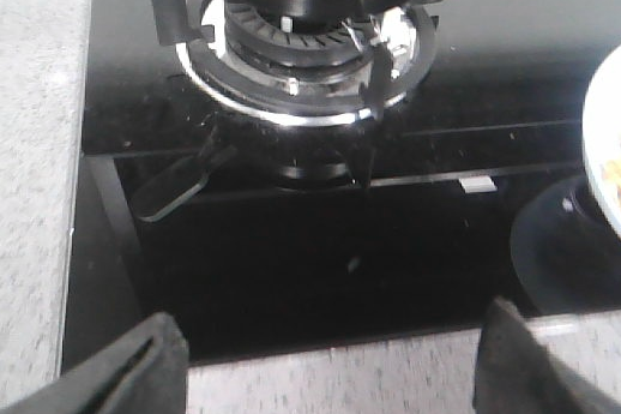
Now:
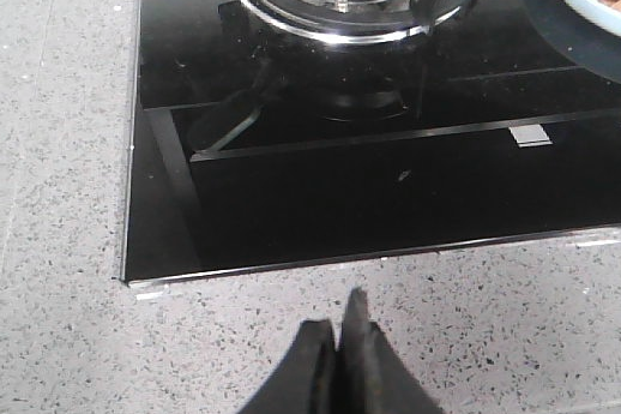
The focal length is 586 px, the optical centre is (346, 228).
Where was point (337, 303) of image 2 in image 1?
[284, 398]
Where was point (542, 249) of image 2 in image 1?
hidden
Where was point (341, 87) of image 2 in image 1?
[290, 167]
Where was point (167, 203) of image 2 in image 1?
[108, 291]
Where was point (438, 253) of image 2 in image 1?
[386, 343]
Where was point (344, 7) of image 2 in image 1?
[295, 89]
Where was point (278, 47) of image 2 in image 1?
[228, 126]
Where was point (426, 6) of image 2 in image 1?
[375, 92]
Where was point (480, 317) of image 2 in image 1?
[427, 411]
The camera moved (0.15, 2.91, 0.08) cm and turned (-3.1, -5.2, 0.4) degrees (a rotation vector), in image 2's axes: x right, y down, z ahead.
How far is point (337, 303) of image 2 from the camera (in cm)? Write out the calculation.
In image 1: (284, 398)
Lens distortion: small
Corrected for the turn = (284, 398) rotated by (3.1, 5.2, -0.4) degrees = (339, 364)
Disparity in y = 364 - 303 = 61 px
Pixels from centre = 364 - 228 = 136 px
Depth = (focal length × move down - pixels from centre × move ahead) / disparity = (586 × 2.91 - 136 × 0.08) / 61 = (1705.26 - 10.88) / 61 = 1694.38 / 61 = 27.8 cm
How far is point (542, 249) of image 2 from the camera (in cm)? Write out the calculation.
In image 1: hidden, so can't triangulate
Depth ≈ 30.0 cm
